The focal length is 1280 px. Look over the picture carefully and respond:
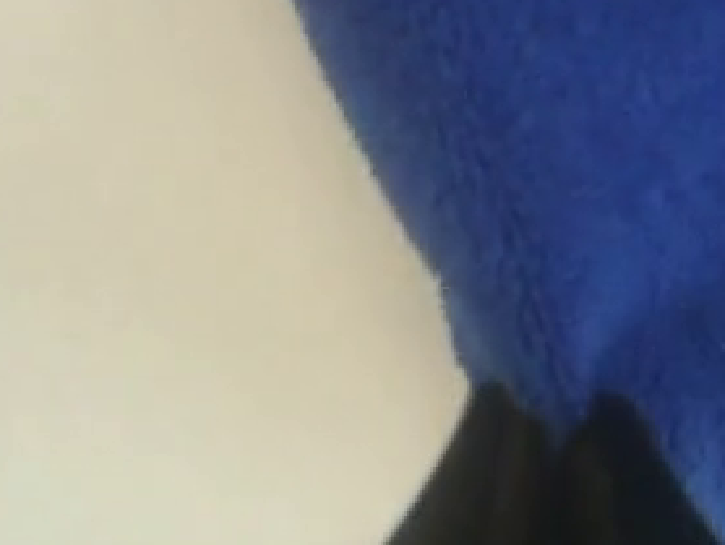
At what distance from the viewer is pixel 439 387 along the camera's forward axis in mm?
162

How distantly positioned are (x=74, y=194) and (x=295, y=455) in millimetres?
42

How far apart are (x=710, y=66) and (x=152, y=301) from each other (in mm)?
73

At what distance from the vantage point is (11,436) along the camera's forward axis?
167 millimetres

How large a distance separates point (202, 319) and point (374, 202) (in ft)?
0.08

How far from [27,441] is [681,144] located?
8.7 cm

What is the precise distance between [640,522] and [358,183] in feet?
0.25

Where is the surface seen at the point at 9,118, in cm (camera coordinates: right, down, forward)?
(-4.2, -1.9, 16.1)

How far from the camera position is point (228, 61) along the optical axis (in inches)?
6.20

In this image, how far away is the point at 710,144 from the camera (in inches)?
5.84

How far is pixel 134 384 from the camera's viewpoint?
0.17 m

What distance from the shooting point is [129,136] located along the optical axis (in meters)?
0.16

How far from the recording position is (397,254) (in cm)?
16.0

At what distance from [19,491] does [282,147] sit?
0.172ft

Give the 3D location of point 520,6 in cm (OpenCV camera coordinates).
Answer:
(1.8, -3.1, 14.6)

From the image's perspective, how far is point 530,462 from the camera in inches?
4.00

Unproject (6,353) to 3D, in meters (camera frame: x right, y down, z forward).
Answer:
(-0.042, 0.009, 0.165)

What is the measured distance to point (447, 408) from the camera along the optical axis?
163mm
